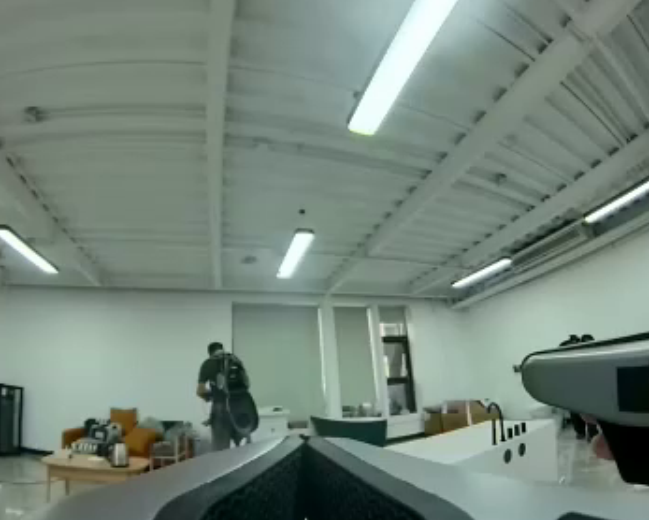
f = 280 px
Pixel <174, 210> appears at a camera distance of 8.8ft.
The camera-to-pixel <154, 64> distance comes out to 4.4ft.
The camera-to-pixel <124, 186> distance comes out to 7.3ft.
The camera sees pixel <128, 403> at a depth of 10.5ft.
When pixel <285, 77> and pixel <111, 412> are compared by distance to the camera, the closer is pixel <285, 77>.
